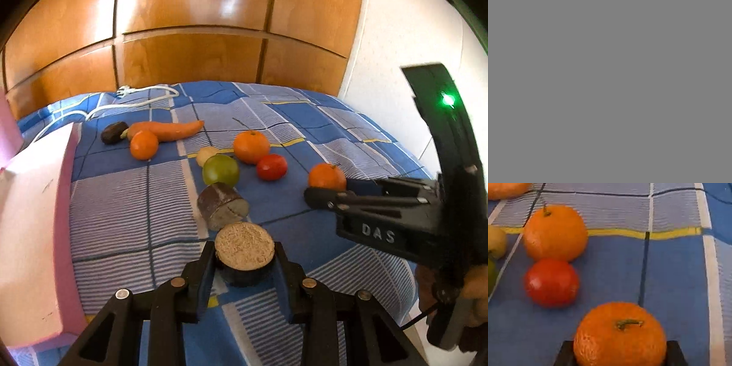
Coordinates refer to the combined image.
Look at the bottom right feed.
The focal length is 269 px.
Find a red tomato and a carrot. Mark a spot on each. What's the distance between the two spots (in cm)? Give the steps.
Red tomato: pixel (552, 283), depth ≈ 13.6 cm
Carrot: pixel (489, 185), depth ≈ 21.0 cm
Offset in the image plane ≈ 11.8 cm
Depth offset = 21.0 - 13.6 = 7.4 cm
Total distance = √(offset in the image plane² + depth offset²) = √(11.8² + 7.4²) = 13.9 cm
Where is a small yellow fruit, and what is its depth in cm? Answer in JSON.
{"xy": [490, 241], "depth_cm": 16.2}
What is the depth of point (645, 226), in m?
0.187
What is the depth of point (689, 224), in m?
0.181
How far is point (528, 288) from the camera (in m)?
0.140
